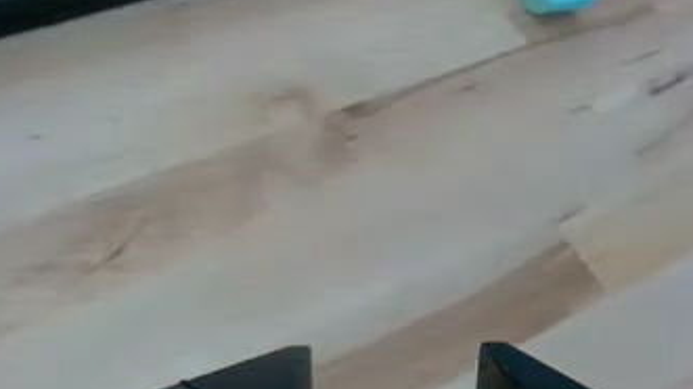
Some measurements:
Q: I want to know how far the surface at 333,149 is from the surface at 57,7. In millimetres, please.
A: 143
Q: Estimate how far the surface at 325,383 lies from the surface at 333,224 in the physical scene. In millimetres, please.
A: 67
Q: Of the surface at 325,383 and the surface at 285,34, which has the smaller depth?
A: surface at 325,383
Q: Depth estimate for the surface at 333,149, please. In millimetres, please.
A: 299
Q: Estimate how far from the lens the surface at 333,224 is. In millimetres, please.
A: 278
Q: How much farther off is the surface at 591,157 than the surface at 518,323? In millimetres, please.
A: 54
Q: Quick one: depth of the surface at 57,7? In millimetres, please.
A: 313
